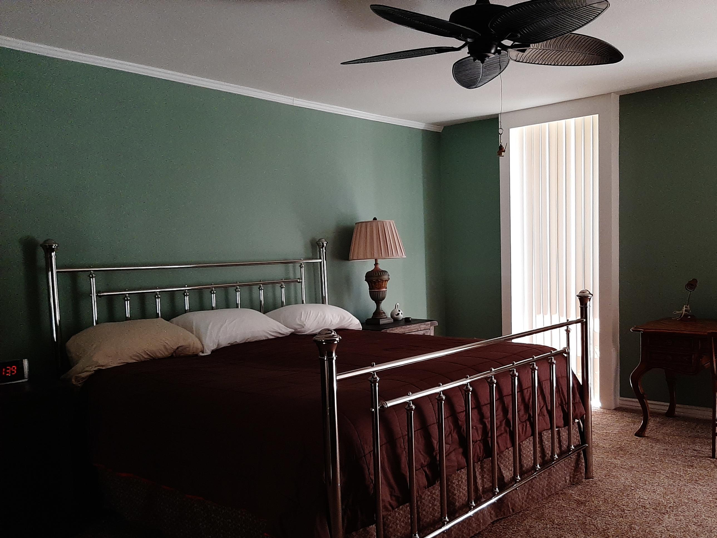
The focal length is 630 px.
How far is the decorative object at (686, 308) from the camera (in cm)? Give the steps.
Edge pixels: (689, 279), (687, 321)
Actual span ≈ 30.5 cm
Span in pixels = √((689 - 687)² + (321 - 279)²) = 42 px
Distance = focal length × actual span / span in pixels = 630 × 30.5 / 42 = 457.5 cm
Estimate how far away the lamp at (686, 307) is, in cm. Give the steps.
Edge pixels: (689, 280), (686, 321)
Actual span ≈ 30.3 cm
Span in pixels = √((689 - 686)² + (321 - 280)²) = 41 px
Distance = focal length × actual span / span in pixels = 630 × 30.3 / 41 = 465.6 cm
